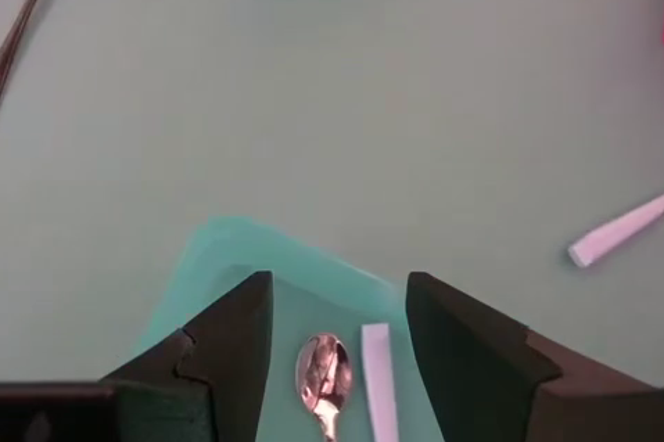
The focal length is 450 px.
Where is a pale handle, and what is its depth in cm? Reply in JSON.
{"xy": [377, 373], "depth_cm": 23.9}
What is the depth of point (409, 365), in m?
0.246
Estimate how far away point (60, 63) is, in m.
0.264
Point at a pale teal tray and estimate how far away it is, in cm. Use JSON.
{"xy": [215, 258], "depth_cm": 24.8}
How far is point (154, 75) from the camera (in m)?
0.270
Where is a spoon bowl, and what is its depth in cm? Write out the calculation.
Position in the image: (325, 373)
Endpoints: (298, 394), (348, 394)
Apparent size = 348 - 298 = 50 px
Actual size ≈ 2.6 cm
Distance from the camera = focal length * actual size / apparent size = 450 * 2.6 / 50 = 23.4 cm
